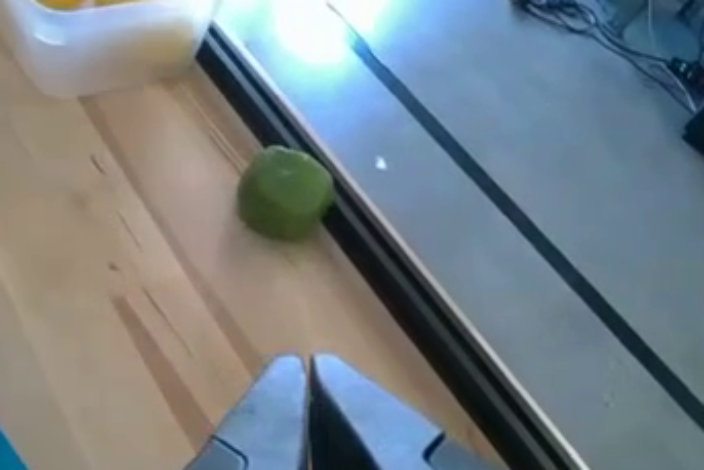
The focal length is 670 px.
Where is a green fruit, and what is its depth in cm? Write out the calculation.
Position in the image: (286, 191)
Edges: (242, 173), (325, 214)
Apparent size = sqrt((325 - 242)^2 + (214 - 173)^2) = 93 px
Real size ≈ 5.1 cm
Distance from the camera = focal length * real size / apparent size = 670 * 5.1 / 93 = 36.7 cm
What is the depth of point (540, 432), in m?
0.333
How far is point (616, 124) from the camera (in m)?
2.333
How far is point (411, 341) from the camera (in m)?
0.366
